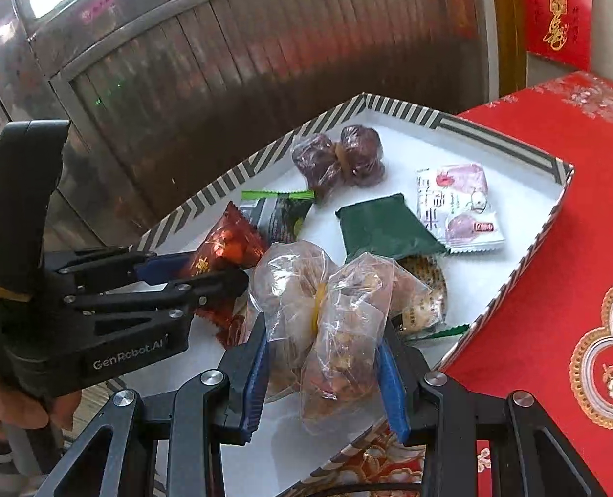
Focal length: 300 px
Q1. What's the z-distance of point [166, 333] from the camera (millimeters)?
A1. Around 109 millimeters.

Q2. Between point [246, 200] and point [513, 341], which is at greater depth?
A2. Point [246, 200] is the more distant one.

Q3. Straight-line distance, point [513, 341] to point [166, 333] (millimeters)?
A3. Looks like 169 millimeters.

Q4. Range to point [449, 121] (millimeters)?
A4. 218 millimeters from the camera.

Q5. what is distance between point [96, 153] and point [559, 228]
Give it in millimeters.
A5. Roughly 492 millimeters in a straight line.

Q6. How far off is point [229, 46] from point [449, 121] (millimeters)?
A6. Approximately 284 millimeters.

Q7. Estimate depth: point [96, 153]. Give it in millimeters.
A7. I'd say 310 millimeters.

